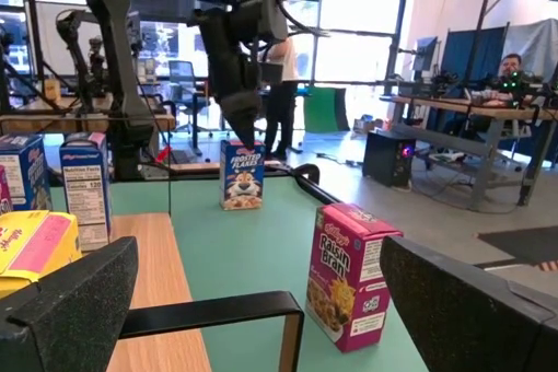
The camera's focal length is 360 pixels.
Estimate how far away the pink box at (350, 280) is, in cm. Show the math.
Real size: about 13.4 cm
Edges: (342, 351), (360, 209)
Size in pixels = sqrt((360 - 342)^2 + (351 - 209)^2) = 143 px
Depth = focal length * real size / size in pixels = 360 * 13.4 / 143 = 33.7 cm
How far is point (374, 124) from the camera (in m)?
5.36
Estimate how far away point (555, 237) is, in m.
2.73
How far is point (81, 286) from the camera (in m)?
0.07
